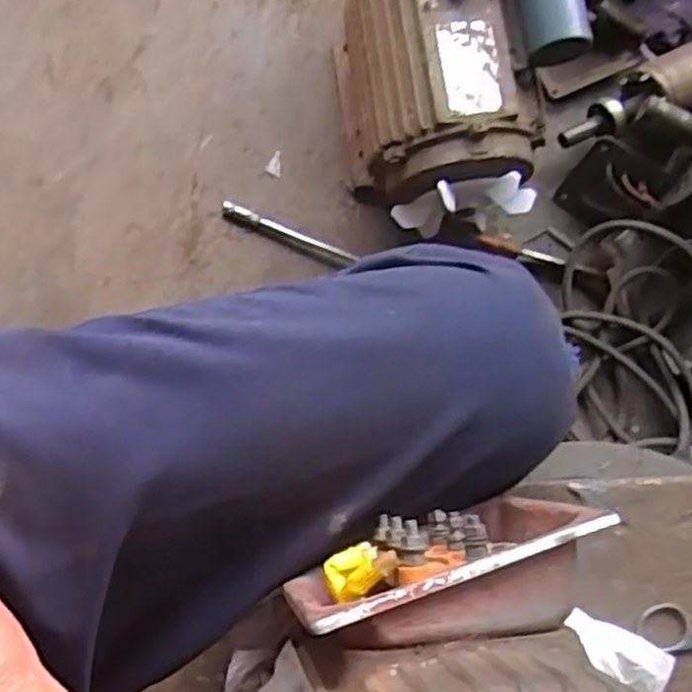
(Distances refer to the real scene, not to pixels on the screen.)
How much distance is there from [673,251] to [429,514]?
0.538 m

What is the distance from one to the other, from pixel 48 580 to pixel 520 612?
0.645 ft

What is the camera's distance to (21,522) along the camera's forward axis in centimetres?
32.3

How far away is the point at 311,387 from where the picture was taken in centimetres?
33.4

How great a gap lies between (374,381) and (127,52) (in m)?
0.639

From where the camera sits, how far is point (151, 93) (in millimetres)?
825

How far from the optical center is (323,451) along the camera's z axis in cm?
33.8

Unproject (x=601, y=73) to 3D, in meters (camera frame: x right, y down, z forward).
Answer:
(0.277, -0.298, 0.864)

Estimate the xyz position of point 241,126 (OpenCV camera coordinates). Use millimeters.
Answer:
(-112, -235, 819)

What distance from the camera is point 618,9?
33.14 inches

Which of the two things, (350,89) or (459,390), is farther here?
(350,89)

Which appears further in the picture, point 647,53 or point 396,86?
point 647,53

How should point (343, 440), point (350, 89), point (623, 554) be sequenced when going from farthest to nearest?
point (350, 89), point (623, 554), point (343, 440)

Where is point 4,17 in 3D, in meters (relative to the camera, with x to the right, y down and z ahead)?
(-0.372, -0.359, 0.812)

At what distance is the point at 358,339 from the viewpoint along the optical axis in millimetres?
342

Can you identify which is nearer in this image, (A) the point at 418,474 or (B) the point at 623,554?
(A) the point at 418,474

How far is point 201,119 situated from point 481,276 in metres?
0.550

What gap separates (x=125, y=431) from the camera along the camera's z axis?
33.1 cm

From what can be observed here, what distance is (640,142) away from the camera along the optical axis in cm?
84.0

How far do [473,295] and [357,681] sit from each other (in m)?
0.171

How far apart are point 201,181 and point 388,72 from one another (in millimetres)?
227

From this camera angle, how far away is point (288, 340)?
13.44 inches

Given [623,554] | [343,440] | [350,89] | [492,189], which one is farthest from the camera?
[350,89]
